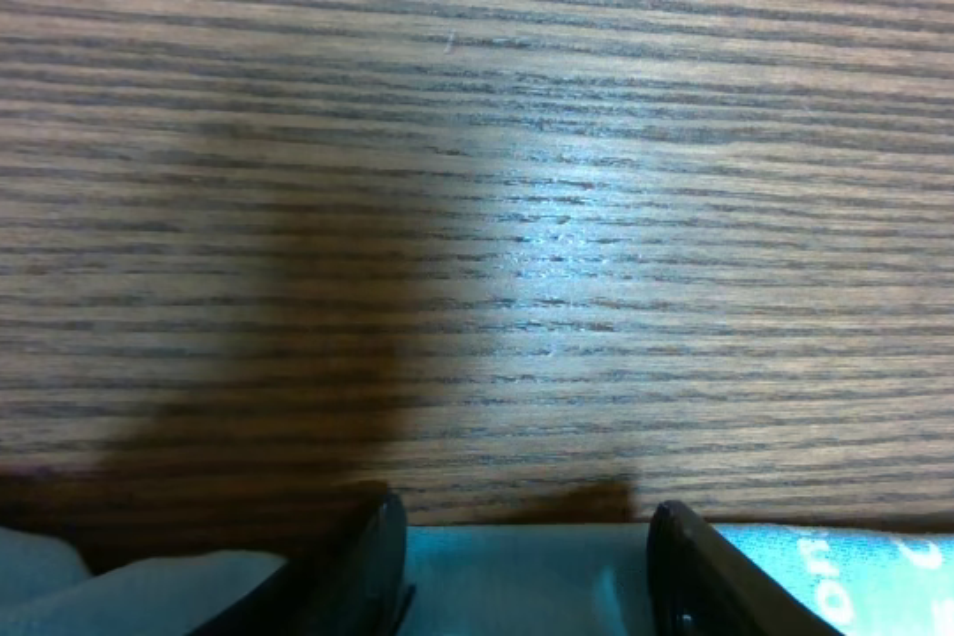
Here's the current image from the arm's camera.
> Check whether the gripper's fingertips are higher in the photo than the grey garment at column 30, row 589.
yes
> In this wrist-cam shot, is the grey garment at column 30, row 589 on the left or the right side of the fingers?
left
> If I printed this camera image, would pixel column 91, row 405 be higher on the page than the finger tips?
yes
